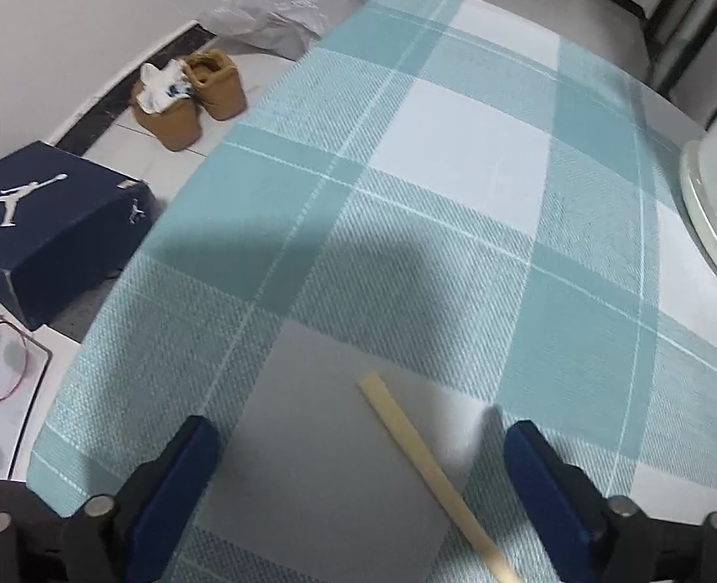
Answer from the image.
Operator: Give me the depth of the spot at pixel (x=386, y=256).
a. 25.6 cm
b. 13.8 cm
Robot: b.
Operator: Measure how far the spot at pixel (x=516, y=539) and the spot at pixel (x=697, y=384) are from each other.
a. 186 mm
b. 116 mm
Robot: b.
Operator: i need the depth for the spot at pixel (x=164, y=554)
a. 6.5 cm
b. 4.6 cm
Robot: a.
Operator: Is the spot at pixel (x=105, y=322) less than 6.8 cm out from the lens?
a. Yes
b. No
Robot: b.
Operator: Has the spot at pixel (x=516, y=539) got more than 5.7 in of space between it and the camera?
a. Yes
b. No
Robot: b.
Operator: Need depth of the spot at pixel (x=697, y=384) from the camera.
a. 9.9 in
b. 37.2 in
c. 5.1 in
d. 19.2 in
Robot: c.
